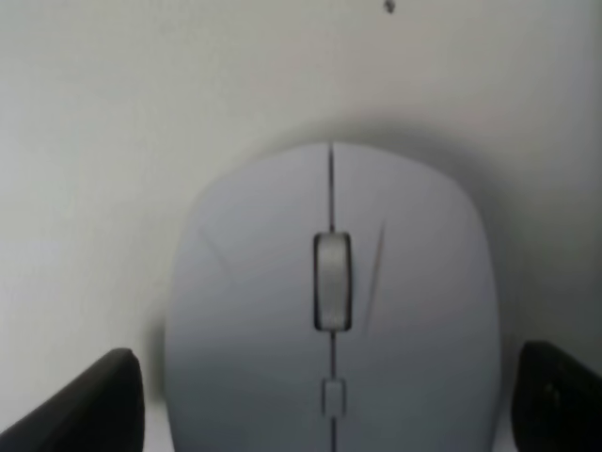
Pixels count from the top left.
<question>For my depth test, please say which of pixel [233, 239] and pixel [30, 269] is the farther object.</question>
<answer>pixel [30, 269]</answer>
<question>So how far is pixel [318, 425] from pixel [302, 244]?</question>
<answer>roughly 3.2 centimetres</answer>
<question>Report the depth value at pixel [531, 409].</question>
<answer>roughly 10.3 centimetres</answer>
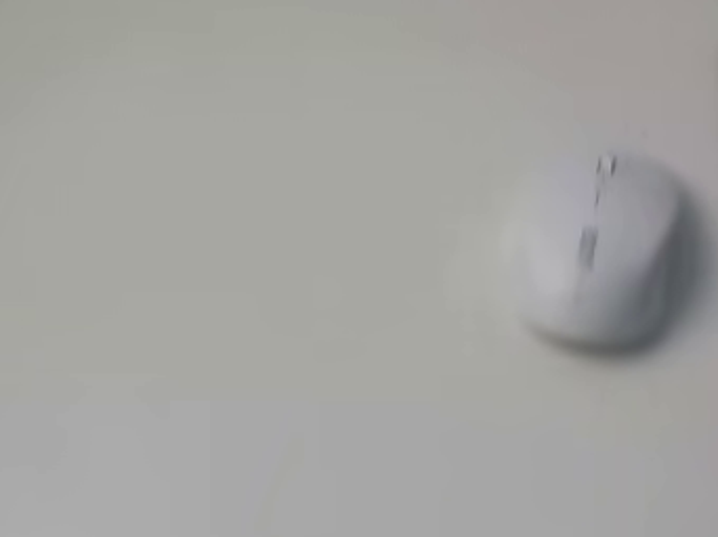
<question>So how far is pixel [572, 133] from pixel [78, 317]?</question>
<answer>roughly 22.6 centimetres</answer>
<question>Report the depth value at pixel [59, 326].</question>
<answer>roughly 50.0 centimetres</answer>
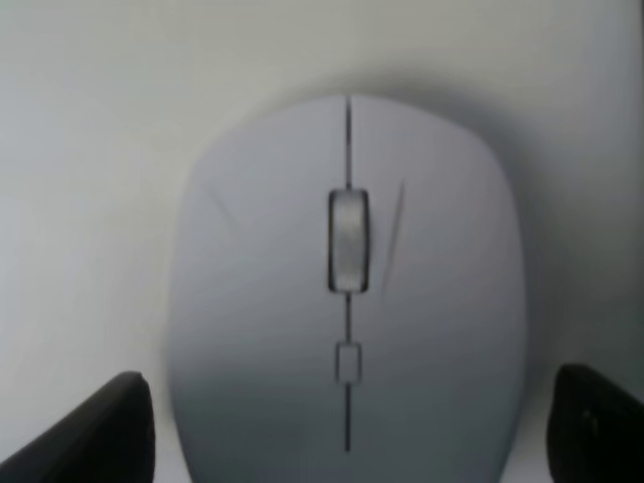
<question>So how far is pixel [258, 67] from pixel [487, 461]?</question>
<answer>roughly 8.2 centimetres</answer>
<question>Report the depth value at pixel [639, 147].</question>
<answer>roughly 12.1 centimetres</answer>
